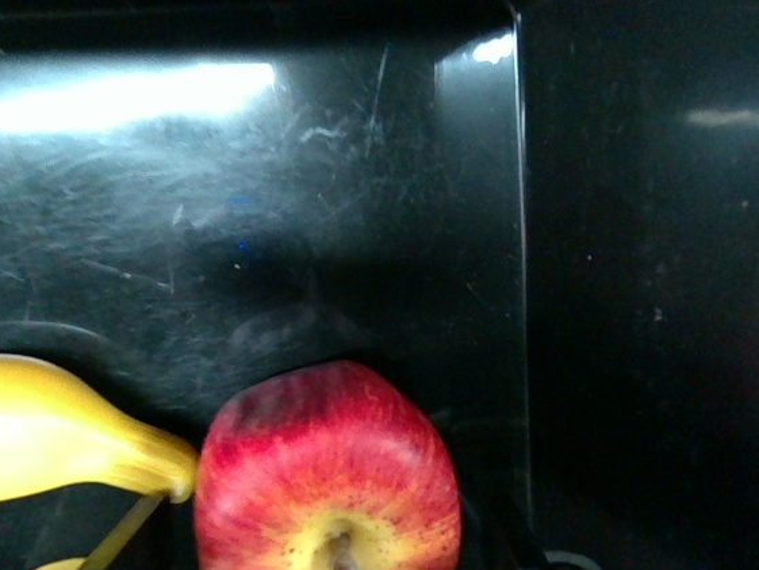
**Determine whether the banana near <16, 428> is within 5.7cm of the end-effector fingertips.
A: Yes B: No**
B

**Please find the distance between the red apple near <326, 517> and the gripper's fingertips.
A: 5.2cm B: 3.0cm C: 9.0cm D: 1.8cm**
A

